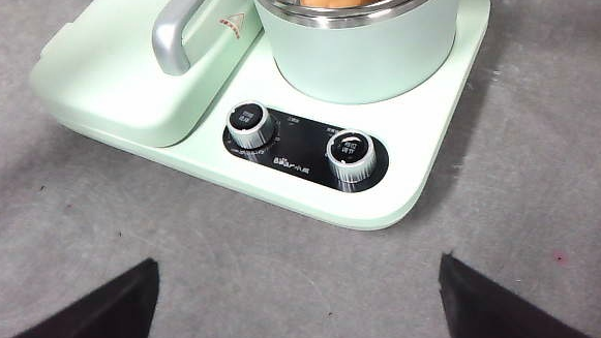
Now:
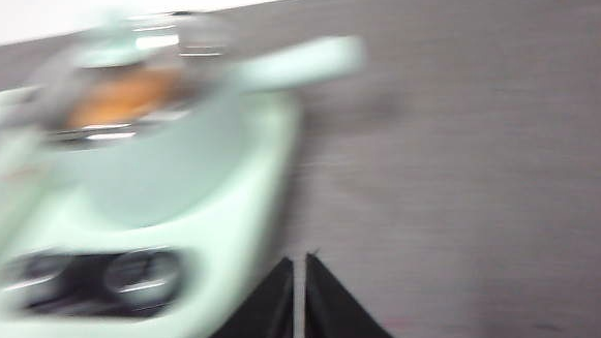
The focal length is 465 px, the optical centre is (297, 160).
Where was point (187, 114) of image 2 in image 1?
[409, 8]
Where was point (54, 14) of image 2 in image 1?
out of view
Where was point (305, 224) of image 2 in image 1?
[474, 136]
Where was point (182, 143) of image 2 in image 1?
[395, 38]
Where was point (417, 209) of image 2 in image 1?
[600, 150]
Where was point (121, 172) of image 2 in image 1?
[329, 53]
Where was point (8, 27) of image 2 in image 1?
out of view
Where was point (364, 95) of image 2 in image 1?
[565, 5]
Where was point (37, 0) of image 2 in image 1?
out of view
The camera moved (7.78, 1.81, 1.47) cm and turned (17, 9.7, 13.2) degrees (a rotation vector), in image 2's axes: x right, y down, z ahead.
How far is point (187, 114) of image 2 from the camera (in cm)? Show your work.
In image 1: (409, 8)
Lens distortion: small
Corrected for the turn = (409, 8) rotated by (-17, -9.7, -13.2) degrees = (305, 141)
Shift in x = 305 - 187 = 118 px
Pixels from centre = 305 - 297 = 8 px
Depth = (focal length * move right - pixels from centre * move ahead) / shift = (465 * 7.78 - 8 * 1.47) / 118 = (3617.7 - 11.76) / 118 = 3605.94 / 118 = 30.6 cm
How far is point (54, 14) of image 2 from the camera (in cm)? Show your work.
In image 1: out of view, so can't triangulate
Estimated depth ~ 82.6 cm
